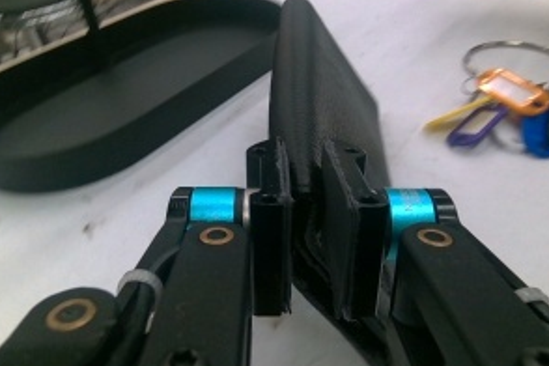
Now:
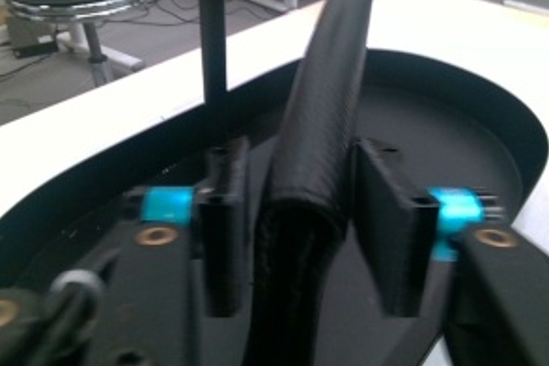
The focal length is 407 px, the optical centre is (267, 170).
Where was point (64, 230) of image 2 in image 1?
[12, 103]
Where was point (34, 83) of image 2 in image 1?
hidden
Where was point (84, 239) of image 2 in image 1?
[24, 107]
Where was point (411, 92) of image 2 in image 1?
[237, 16]
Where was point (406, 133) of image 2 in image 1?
[228, 39]
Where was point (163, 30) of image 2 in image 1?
hidden
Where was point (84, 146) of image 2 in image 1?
hidden
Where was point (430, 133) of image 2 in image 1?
[243, 37]
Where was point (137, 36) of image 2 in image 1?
hidden
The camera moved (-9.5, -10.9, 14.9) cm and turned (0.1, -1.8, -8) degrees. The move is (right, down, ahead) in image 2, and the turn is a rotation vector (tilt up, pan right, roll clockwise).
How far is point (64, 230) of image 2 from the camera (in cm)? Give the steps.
Same point in image 1: (12, 103)
Lens distortion: small
With the camera's turn undone = (12, 103) rotated by (-0.1, 1.8, 8) degrees = (41, 72)
Parallax in y = 72 - 230 = -158 px
Pixels from centre = 72 - 170 = -98 px
Depth = (focal length · move down - pixels from centre · move ahead) / parallax = (407 · (-10.9) - (-98) · 14.9) / (-158) = (-4436.3 - (-1460.2)) / (-158) = -2976.1 / (-158) = 18.8 cm
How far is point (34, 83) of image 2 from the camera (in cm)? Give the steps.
Same point in image 1: hidden, so can't triangulate
Depth ≈ 159.2 cm
